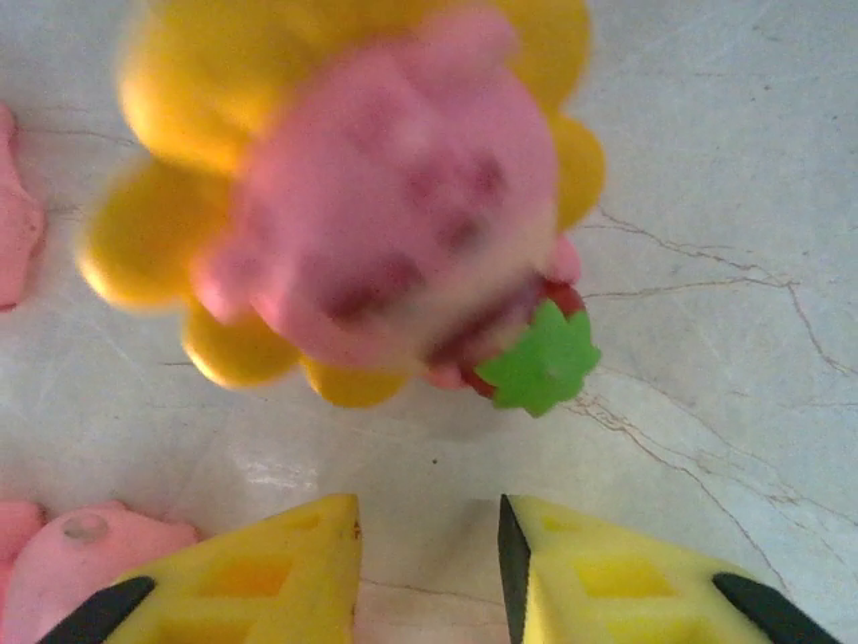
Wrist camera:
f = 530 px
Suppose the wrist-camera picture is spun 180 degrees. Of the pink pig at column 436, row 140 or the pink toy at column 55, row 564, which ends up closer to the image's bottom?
the pink pig
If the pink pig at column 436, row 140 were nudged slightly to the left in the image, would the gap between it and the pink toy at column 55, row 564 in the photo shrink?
yes
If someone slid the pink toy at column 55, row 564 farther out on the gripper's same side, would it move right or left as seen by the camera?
left
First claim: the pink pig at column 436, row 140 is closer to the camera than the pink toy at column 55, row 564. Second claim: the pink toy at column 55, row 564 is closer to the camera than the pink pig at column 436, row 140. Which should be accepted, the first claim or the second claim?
the first claim
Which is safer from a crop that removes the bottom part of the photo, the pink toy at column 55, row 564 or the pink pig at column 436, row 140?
the pink pig
